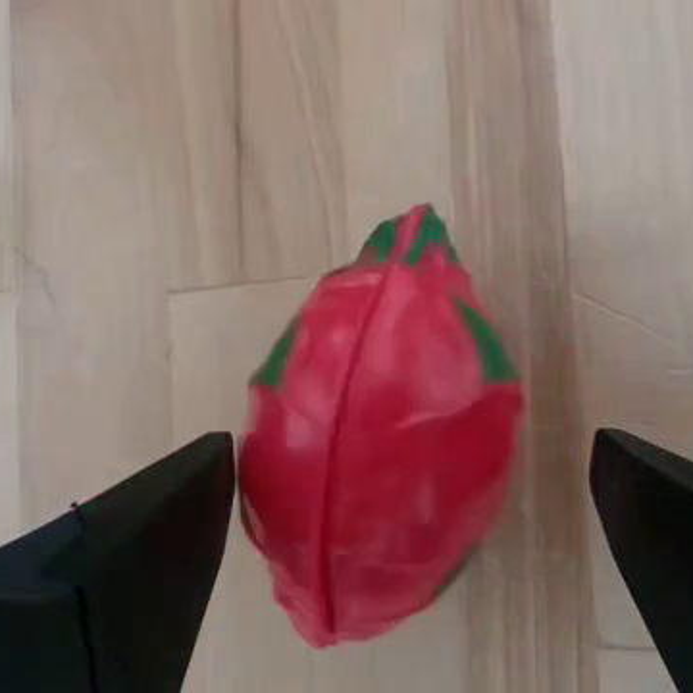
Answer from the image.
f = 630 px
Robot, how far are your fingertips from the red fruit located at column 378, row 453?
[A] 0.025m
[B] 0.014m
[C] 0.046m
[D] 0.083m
[A] 0.025m
